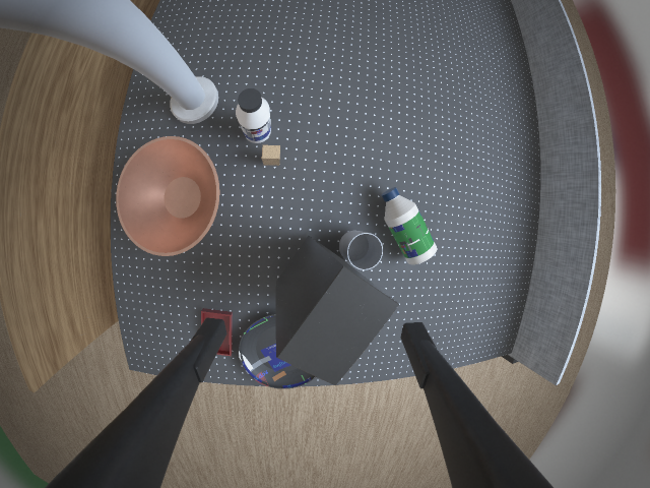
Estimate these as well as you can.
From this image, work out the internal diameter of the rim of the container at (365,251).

2.3 in

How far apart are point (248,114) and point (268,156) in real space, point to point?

3.1 in

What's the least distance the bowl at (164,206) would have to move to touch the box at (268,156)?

2.8 in

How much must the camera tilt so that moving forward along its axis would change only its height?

13°

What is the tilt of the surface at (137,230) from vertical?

24°

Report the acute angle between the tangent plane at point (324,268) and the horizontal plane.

90°

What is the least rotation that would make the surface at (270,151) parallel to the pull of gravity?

90°

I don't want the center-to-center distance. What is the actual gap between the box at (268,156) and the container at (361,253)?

6.5 in

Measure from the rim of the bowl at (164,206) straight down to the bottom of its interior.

3.2 in

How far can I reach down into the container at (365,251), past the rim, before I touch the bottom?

2.5 in

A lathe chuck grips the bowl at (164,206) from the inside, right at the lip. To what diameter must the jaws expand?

6.6 in

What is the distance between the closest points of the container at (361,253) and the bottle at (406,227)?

1.4 in

